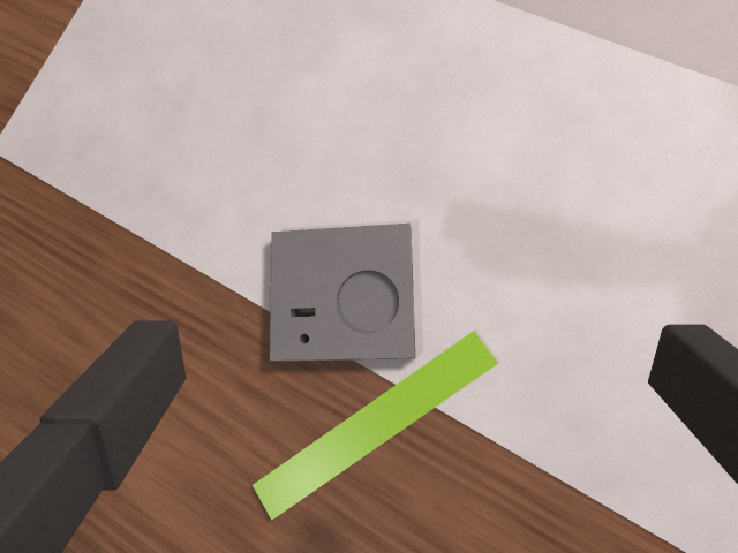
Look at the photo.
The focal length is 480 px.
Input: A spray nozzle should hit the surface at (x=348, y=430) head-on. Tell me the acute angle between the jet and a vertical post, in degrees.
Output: 0
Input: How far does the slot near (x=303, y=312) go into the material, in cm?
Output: 1
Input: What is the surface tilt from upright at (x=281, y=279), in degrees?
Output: 90
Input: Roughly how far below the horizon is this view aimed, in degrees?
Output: 76
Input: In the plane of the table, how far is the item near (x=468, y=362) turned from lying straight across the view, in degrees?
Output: 34
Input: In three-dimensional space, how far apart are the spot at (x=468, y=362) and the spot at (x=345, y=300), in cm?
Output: 8
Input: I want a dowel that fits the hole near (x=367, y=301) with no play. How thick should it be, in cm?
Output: 4
